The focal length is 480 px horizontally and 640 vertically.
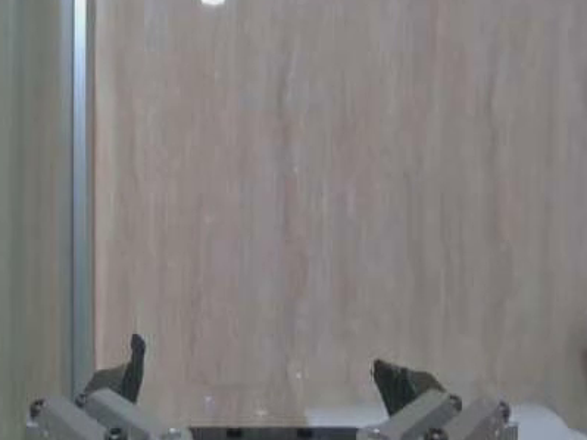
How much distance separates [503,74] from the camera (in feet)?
2.916

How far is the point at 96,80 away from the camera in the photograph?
78.2cm

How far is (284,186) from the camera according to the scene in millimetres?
822

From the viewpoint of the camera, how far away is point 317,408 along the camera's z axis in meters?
0.808

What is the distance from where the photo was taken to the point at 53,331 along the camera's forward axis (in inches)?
27.08

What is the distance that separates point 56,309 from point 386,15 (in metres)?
0.661

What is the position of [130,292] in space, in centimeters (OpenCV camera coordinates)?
(-27.5, 9.0, 77.4)

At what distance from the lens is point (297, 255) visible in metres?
0.820

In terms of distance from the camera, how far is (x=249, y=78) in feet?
2.693

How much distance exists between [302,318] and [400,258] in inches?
7.38

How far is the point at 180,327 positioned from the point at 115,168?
228mm

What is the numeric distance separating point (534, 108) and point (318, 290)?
456 mm

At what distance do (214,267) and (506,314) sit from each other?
1.677 ft

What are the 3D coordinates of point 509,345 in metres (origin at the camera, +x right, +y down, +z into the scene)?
(0.369, 0.163, 0.871)

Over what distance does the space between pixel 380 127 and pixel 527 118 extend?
26.5 cm

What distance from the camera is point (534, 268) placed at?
88.4cm

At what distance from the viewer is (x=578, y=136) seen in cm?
90.5

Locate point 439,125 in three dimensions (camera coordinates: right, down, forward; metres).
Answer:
(0.249, -0.123, 0.868)
